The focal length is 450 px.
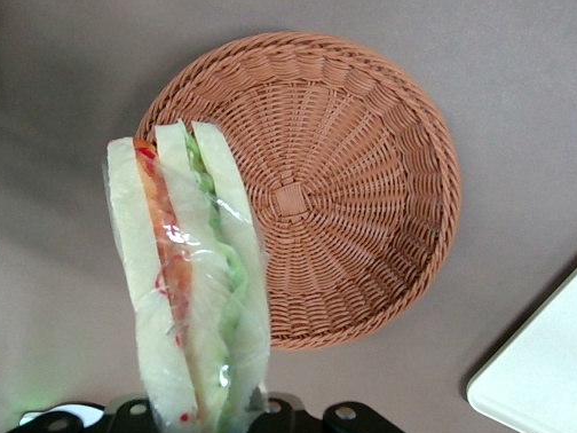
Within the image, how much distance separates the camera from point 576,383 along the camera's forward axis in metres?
0.510

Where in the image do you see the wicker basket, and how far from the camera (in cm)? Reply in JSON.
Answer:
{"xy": [349, 184], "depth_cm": 42.3}

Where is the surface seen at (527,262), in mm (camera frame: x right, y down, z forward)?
(240, 47, 460)

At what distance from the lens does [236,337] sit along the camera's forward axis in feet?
0.376

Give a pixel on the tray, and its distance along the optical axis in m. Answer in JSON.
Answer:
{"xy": [568, 384], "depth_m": 0.511}

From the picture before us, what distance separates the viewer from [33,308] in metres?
0.515

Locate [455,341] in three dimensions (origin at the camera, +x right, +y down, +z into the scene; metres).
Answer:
(0.184, 0.140, 0.501)

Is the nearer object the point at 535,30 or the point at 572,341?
the point at 535,30

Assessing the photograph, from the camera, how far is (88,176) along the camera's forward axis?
44.8 centimetres

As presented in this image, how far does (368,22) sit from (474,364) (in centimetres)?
38.5

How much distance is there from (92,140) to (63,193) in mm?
70

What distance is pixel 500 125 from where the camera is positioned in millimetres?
410

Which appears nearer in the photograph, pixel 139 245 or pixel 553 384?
pixel 139 245

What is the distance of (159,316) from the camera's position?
0.109 meters

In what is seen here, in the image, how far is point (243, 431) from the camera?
0.108 meters

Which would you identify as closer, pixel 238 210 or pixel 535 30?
pixel 238 210

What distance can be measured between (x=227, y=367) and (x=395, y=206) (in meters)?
0.344

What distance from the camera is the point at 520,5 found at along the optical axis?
374 mm

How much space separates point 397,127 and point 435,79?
2.13 inches
